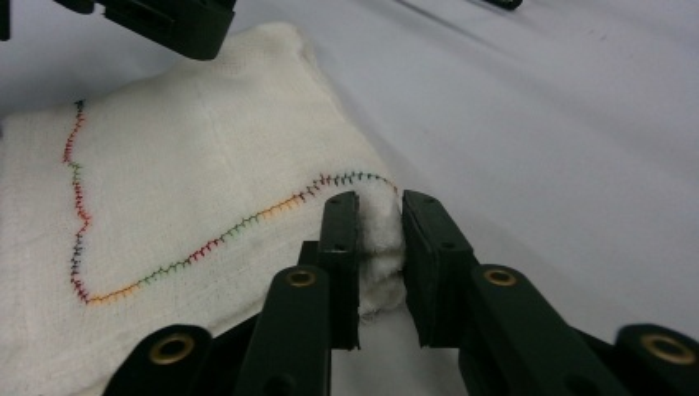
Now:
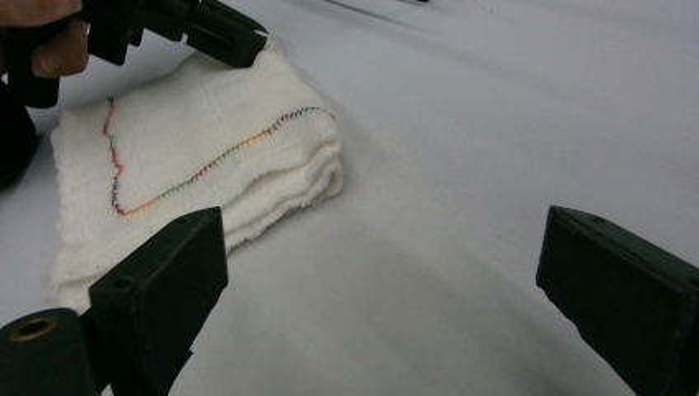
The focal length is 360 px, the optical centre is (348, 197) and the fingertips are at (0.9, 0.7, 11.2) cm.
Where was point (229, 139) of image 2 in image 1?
[245, 202]
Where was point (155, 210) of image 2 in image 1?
[134, 304]
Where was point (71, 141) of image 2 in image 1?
[18, 163]
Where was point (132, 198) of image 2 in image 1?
[101, 277]
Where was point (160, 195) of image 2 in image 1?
[142, 279]
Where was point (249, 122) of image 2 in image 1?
[273, 179]
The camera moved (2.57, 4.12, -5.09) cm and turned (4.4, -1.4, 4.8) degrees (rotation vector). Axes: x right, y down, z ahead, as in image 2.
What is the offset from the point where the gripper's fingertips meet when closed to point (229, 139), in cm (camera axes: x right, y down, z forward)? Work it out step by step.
In image 1: (245, 202)
Lens distortion: small
Without the rotation = (245, 202) rotated by (-4.4, 1.4, -4.8) degrees = (256, 238)
Disparity in y = 238 − 139 = 99 px
Pixels from centre = 238 − 197 = 41 px
Depth = (focal length × move down − pixels from centre × move ahead) / disparity = (360 × 4.12 − 41 × (-5.09)) / 99 = (1483.2 − (-208.69)) / 99 = 1691.89 / 99 = 17.1 cm
Right of the camera = (x − centre x) × depth / focal length = (229 − 348) × 17.1 / 360 = -5.7 cm
Down from the camera = (y − centre y) × depth / focal length = (139 − 197) × 17.1 / 360 = -2.8 cm
From the fingertips = (right, down, depth) − fingertips = (-5.7, -2.8, 17.1) − (0.9, 0.7, 11.2) = (-6.6, -3.5, 5.9) cm
If I closed now, would that point be between the fingertips? no
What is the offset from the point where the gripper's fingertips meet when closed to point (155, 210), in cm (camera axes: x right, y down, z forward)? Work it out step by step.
In image 1: (134, 304)
Lens distortion: small
Without the rotation = (134, 304) rotated by (-4.4, 1.4, -4.8) degrees = (151, 351)
Disparity in y = 351 − 210 = 141 px
Pixels from centre = 351 − 197 = 154 px
Depth = (focal length × move down − pixels from centre × move ahead) / disparity = (360 × 4.12 − 154 × (-5.09)) / 141 = (1483.2 − (-783.86)) / 141 = 2267.06 / 141 = 16.1 cm
Right of the camera = (x − centre x) × depth / focal length = (155 − 348) × 16.1 / 360 = -8.6 cm
Down from the camera = (y − centre y) × depth / focal length = (210 − 197) × 16.1 / 360 = 0.6 cm
From the fingertips = (right, down, depth) − fingertips = (-8.6, 0.6, 16.1) − (0.9, 0.7, 11.2) = (-9.5, -0.1, 4.9) cm
If I closed now, would that point be between the fingertips? no
